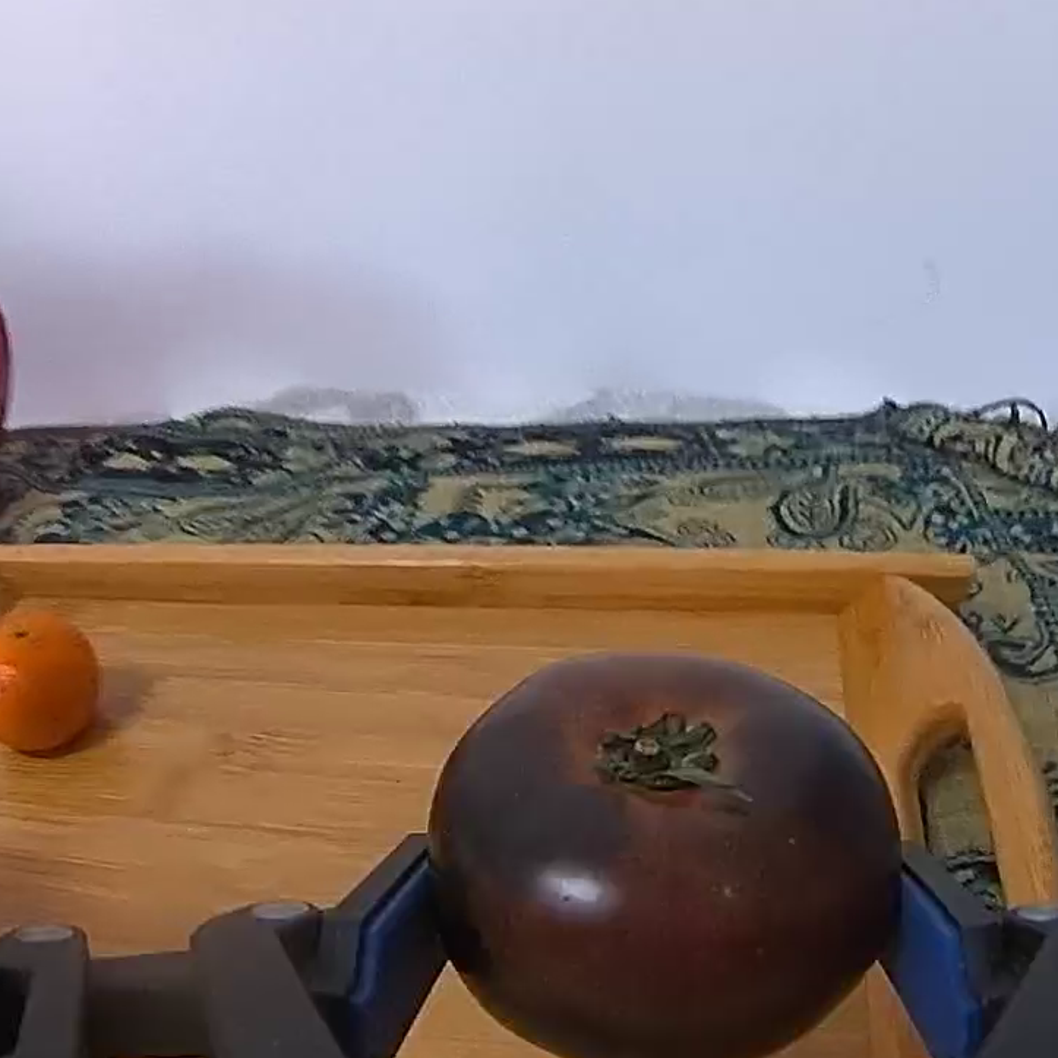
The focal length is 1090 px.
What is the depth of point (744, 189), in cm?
53.7
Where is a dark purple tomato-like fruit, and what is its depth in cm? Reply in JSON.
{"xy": [665, 846], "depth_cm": 11.3}
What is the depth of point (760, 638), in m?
0.323
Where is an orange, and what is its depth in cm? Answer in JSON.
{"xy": [31, 673], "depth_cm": 26.9}
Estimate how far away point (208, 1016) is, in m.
0.076
